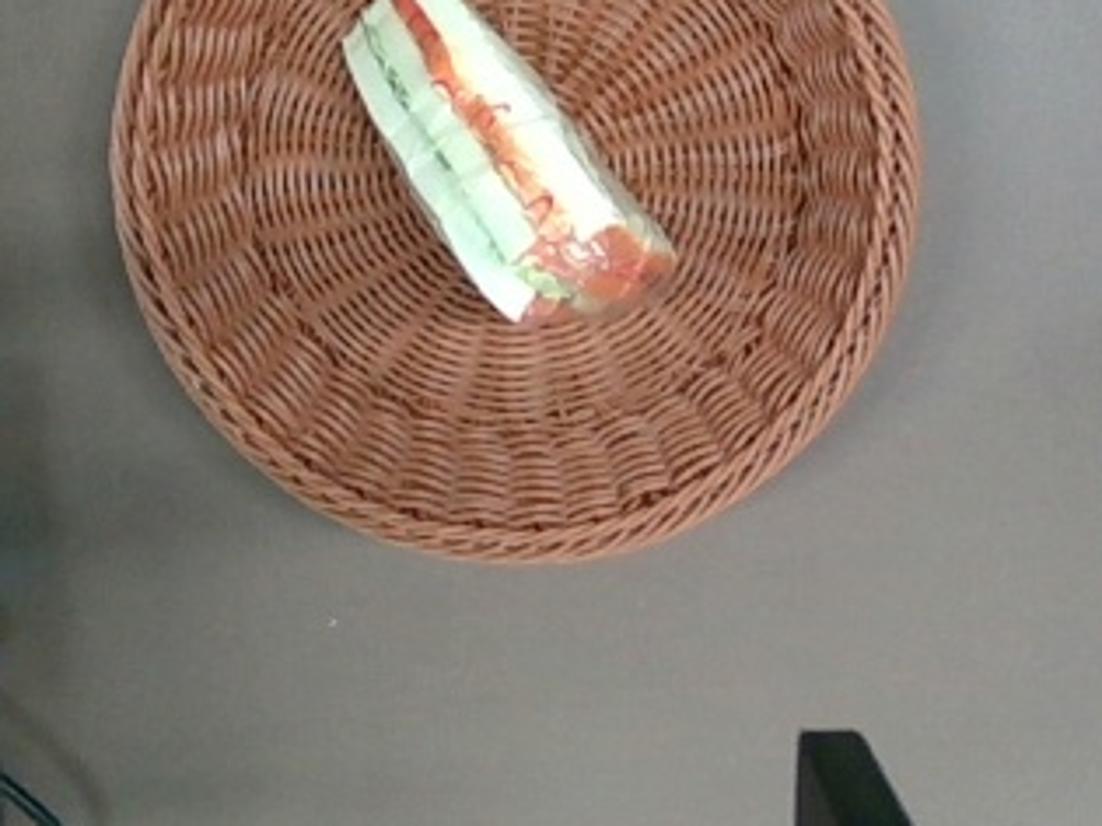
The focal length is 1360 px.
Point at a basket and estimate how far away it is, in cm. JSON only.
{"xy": [697, 306], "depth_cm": 54.7}
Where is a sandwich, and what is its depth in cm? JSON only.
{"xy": [502, 145], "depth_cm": 44.1}
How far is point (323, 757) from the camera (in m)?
0.607
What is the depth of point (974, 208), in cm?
55.3
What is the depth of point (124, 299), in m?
0.558
